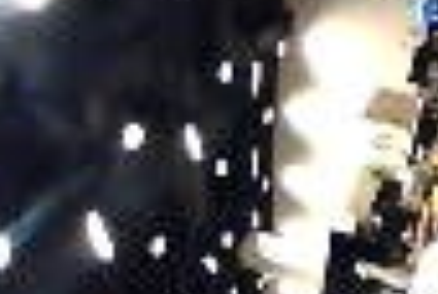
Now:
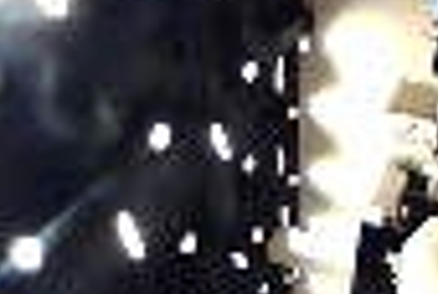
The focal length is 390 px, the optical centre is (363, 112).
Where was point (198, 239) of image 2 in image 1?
[167, 242]
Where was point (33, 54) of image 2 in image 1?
[10, 48]
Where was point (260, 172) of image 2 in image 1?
[233, 175]
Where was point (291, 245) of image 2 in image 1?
[261, 249]
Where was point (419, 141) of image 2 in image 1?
[393, 149]
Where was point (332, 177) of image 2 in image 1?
[305, 183]
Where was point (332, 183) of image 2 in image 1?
[305, 188]
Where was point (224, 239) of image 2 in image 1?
[193, 243]
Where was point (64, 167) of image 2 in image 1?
[34, 164]
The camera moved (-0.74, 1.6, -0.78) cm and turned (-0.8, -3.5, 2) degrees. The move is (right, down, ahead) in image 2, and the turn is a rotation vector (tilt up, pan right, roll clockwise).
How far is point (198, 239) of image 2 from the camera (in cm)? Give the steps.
Match in image 1: (167, 242)
Lens distortion: too large to triangulate
Depth ≈ 479.6 cm
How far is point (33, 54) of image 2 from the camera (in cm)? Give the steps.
Match in image 1: (10, 48)
Lens distortion: too large to triangulate
Depth ≈ 248.6 cm
